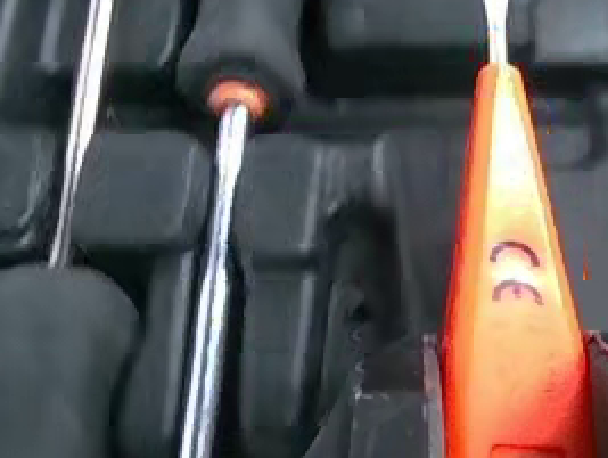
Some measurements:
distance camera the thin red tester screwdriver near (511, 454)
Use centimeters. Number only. 8.1
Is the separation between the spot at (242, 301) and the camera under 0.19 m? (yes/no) yes
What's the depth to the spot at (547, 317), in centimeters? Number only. 9.1
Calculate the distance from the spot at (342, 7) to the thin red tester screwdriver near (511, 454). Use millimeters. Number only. 91
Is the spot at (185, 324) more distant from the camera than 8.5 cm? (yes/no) yes
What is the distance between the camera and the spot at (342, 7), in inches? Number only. 5.9
